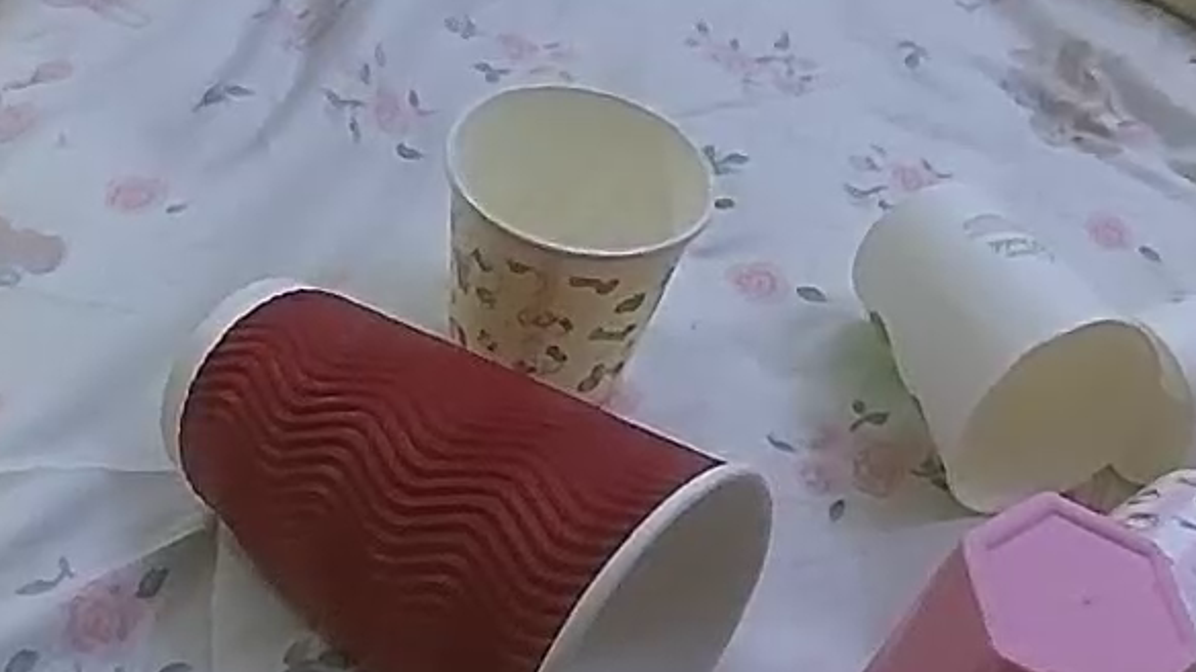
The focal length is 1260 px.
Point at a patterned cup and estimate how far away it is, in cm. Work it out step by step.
Location: (576, 183)
Endpoints: (449, 174), (667, 283)
Span in the image = √((667 - 449)² + (283 - 174)²) = 244 px
Real span ≈ 6.1 cm
Depth = focal length · real span / span in the image = 1260 · 6.1 / 244 = 31.5 cm
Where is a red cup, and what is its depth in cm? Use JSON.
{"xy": [519, 562], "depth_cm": 23.1}
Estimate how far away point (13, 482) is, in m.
0.294
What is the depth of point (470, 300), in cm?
33.7
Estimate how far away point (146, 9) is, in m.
0.458
